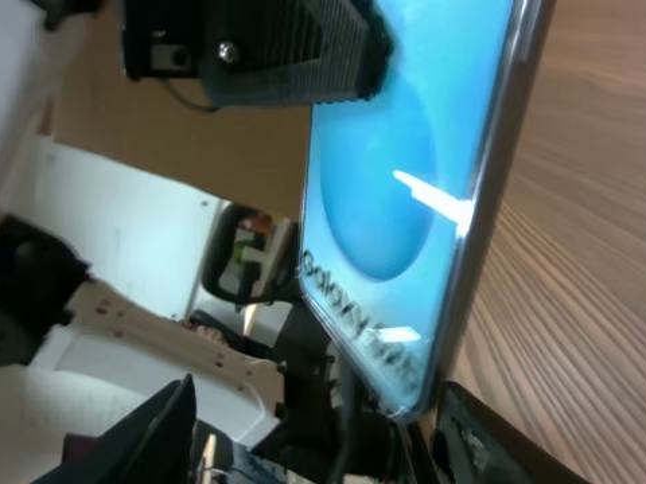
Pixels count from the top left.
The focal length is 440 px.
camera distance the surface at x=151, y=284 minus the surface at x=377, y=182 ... 2.574 m
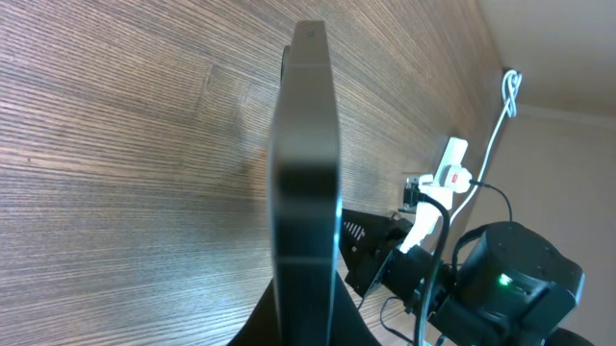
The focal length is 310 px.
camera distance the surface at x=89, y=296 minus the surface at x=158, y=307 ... -0.044 m
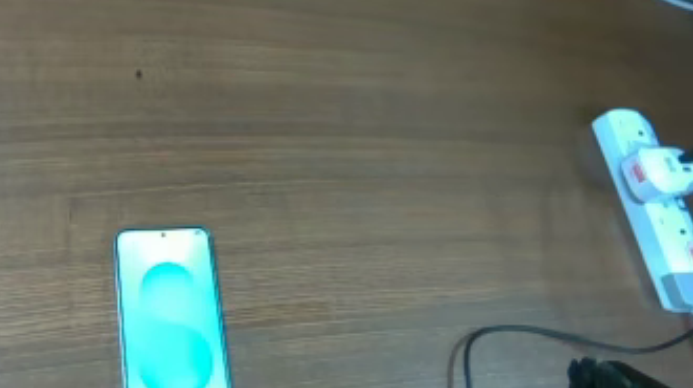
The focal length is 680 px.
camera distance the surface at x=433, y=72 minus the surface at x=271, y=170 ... 0.124 m
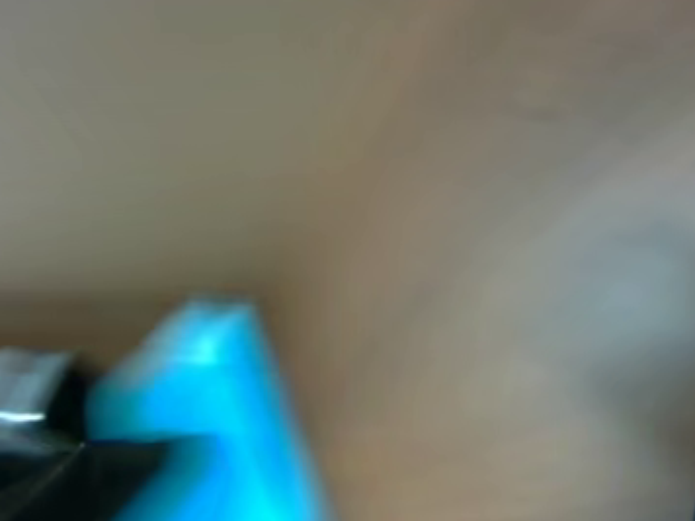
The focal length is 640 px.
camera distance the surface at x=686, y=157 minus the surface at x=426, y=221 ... -0.179 m
